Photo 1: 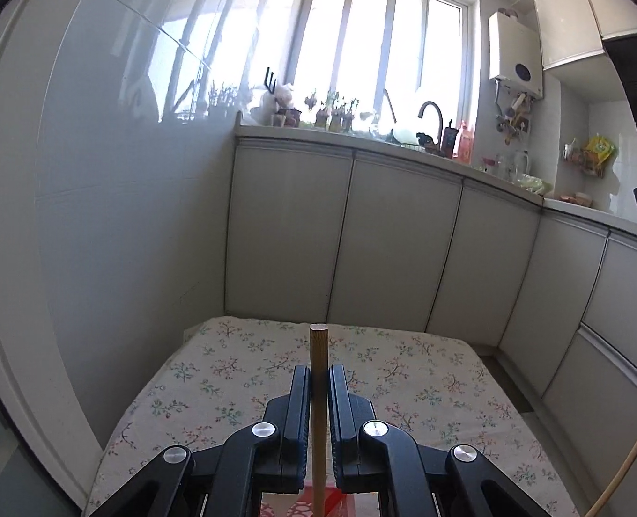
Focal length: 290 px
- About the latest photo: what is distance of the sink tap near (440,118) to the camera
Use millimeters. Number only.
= 1227
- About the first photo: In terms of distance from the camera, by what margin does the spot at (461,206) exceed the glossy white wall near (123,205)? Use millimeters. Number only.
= 550
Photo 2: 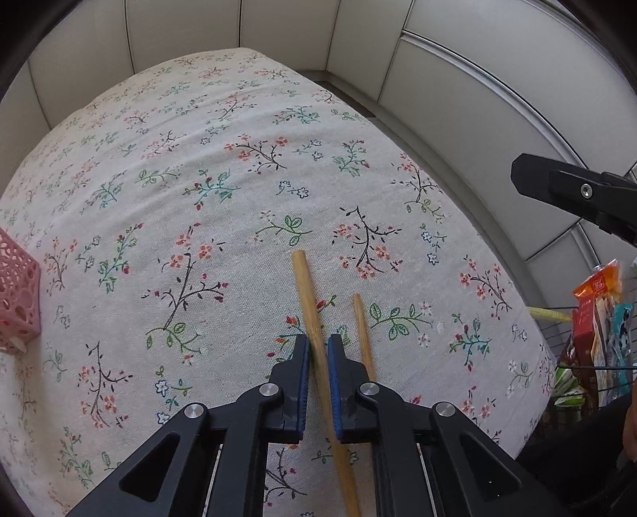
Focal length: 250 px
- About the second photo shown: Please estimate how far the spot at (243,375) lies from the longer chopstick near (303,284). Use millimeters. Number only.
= 61
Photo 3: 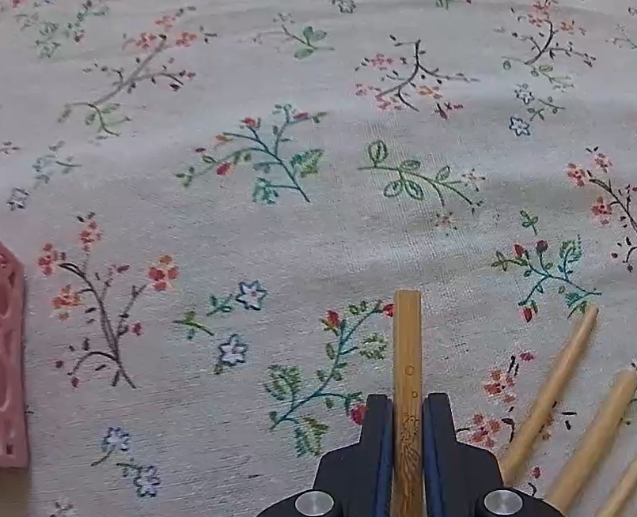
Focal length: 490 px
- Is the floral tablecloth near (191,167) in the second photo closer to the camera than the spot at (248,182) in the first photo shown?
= yes
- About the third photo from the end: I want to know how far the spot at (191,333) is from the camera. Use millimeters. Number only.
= 602
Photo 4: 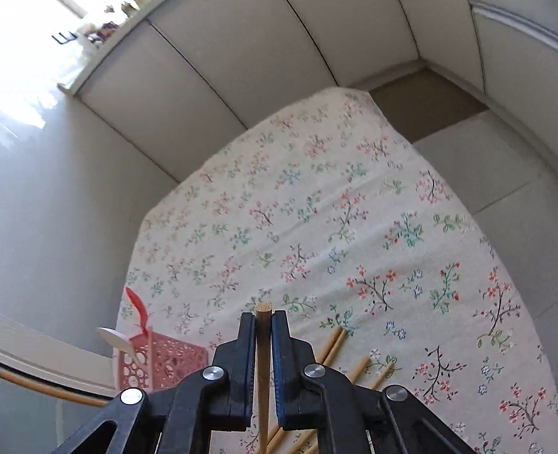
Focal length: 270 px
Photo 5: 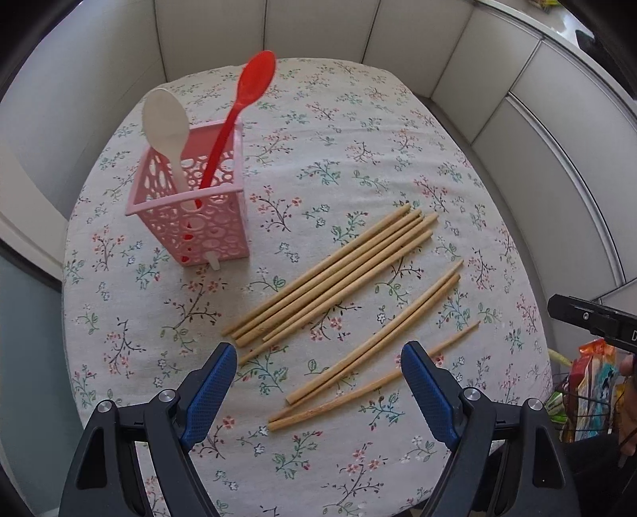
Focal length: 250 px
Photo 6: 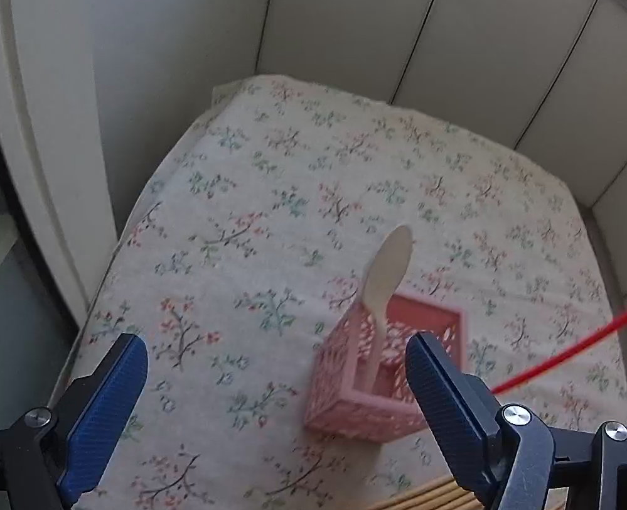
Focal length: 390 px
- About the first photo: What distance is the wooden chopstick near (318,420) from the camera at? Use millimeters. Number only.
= 115
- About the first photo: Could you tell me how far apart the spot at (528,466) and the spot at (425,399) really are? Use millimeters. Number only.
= 218
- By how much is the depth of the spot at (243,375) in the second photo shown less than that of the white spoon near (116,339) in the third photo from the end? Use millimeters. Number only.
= 134
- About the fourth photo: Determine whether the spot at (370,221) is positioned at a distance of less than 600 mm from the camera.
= yes
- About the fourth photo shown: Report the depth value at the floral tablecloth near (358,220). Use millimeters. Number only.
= 324
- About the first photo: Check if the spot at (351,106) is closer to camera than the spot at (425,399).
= no
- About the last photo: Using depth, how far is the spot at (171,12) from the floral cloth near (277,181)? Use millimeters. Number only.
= 307
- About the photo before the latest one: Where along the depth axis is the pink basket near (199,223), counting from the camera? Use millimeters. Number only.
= 149
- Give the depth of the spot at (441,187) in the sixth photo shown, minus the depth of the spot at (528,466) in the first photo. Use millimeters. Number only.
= 238
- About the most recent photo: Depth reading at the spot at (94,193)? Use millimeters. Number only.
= 228
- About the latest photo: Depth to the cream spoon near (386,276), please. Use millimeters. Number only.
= 213
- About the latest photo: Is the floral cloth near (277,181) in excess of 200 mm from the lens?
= yes
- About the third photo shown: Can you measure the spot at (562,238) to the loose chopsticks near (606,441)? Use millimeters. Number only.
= 78
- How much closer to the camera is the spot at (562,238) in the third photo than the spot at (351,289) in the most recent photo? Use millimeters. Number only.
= 187
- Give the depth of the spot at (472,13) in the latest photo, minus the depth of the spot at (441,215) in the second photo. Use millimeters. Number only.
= 589
